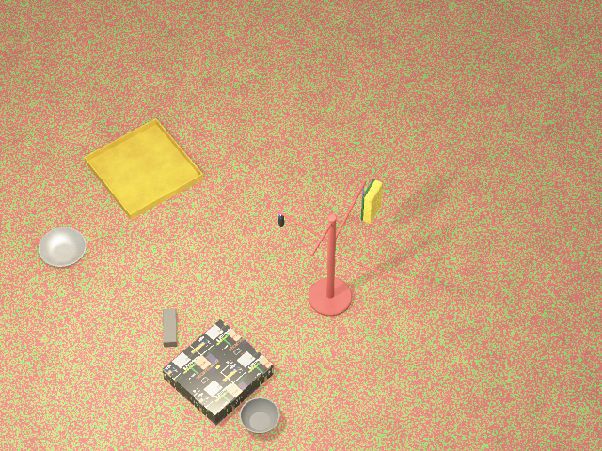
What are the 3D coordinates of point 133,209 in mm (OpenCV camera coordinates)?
(-437, -43, 3956)

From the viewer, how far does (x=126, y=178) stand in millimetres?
4012

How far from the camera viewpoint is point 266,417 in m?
3.606

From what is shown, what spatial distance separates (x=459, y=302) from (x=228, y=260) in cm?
59.5

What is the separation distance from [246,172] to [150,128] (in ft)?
0.995

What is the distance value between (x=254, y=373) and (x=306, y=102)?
0.886 meters

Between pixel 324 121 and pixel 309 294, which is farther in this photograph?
pixel 324 121

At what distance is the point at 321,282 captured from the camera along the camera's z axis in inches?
150.11

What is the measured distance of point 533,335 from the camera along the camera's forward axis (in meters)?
3.739

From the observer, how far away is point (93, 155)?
404.5 cm

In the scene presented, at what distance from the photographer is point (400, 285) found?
3.824 metres

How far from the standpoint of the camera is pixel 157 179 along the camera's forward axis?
401.0 cm

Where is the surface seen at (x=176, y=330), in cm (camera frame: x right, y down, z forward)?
(-30.5, 25.7, 372.2)

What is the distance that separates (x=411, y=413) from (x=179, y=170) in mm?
931

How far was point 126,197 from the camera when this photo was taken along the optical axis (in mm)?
3977

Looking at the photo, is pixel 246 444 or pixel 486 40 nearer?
pixel 246 444

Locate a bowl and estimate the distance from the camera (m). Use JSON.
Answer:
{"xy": [259, 415], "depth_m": 3.609}

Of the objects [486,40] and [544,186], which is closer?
[544,186]

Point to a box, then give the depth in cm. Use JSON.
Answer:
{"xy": [217, 371], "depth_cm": 362.4}
